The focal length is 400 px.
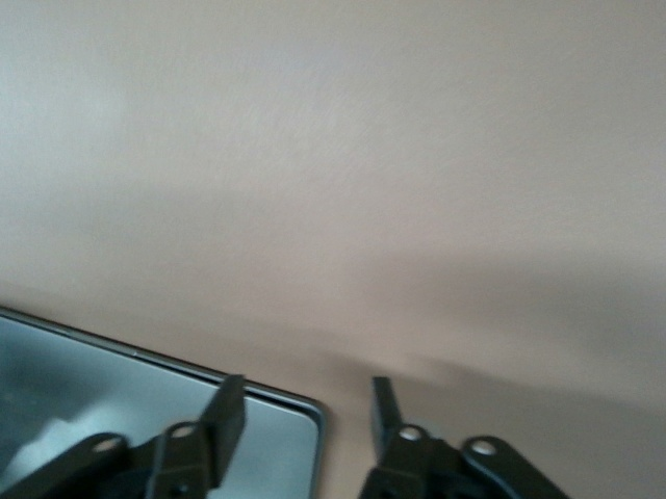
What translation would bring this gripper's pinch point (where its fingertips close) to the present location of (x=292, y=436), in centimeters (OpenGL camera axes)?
(-1.3, -4.3, -6.0)

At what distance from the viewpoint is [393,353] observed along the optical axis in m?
0.211

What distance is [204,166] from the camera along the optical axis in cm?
22.7

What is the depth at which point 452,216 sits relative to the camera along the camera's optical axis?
0.640 ft

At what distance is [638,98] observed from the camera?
6.67 inches

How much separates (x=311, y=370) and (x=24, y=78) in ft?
0.844

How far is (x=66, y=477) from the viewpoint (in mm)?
94

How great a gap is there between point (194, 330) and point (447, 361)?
14.7cm

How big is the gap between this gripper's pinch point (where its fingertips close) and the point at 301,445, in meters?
0.077

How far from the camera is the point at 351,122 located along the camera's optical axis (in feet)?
0.665

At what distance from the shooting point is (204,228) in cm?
23.2

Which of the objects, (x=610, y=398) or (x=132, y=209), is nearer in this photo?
(x=610, y=398)

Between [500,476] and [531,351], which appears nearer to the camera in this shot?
[500,476]

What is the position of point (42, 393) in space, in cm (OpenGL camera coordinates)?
(-20.1, -9.8, -27.3)

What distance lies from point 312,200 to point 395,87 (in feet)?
0.227

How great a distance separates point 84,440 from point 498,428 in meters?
0.181

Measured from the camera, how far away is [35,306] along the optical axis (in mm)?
274

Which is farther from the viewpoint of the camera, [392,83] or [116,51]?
[116,51]

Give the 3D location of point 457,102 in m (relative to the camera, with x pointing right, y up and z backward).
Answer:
(0.057, 0.070, -0.188)

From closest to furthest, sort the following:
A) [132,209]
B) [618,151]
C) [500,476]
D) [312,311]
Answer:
1. [500,476]
2. [618,151]
3. [312,311]
4. [132,209]

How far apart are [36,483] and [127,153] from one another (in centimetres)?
19.4

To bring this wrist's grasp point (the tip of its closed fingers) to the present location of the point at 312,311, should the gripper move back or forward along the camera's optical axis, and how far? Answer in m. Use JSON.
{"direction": "forward", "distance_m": 0.056}

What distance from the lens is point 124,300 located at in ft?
0.831

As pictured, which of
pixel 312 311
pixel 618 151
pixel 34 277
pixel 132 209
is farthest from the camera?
pixel 34 277

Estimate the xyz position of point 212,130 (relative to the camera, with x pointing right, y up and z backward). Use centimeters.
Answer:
(-6.8, 6.7, -22.3)

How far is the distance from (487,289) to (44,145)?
282 millimetres

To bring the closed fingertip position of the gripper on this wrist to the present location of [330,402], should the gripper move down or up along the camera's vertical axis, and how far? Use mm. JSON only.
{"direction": "down", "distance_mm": 25}
